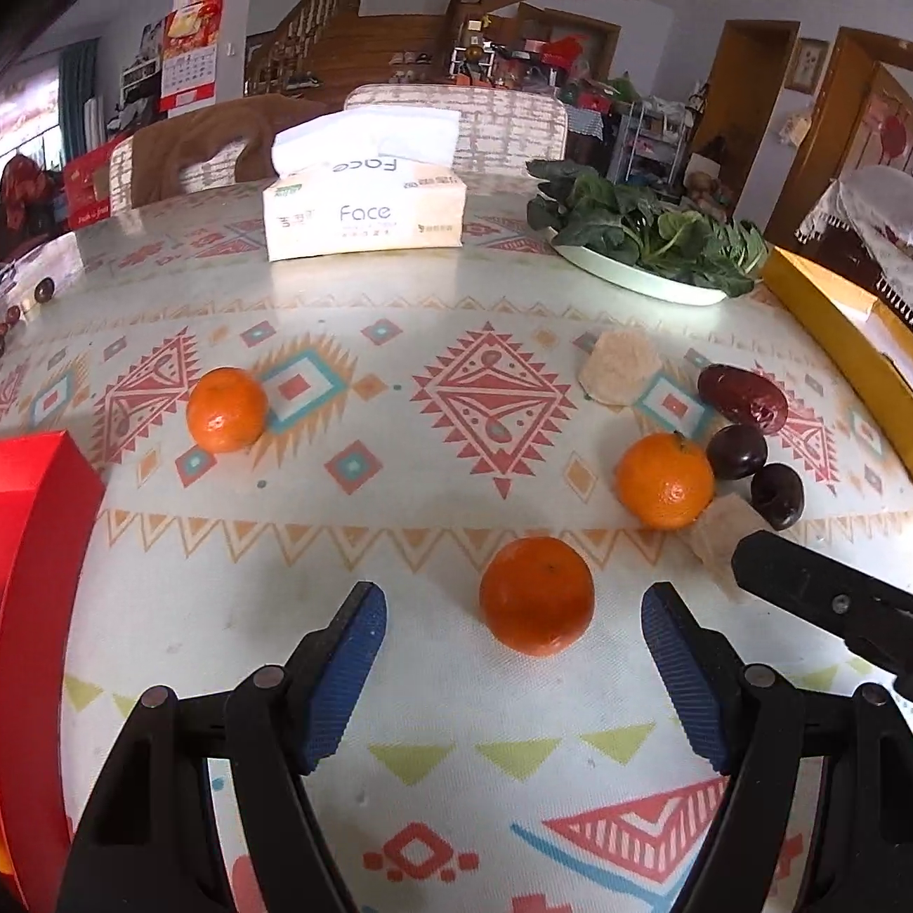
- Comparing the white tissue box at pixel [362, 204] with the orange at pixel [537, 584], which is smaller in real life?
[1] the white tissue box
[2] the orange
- 2
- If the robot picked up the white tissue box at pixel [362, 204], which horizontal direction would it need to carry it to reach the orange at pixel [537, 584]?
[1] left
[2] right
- 2
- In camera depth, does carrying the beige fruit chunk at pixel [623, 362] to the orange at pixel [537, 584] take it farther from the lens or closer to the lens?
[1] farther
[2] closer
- 2
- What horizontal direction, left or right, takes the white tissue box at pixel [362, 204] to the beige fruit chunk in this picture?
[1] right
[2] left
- 1
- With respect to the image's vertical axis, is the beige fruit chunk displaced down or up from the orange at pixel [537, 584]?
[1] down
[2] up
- 2
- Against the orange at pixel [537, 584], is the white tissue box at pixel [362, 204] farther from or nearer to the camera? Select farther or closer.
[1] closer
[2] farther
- 2
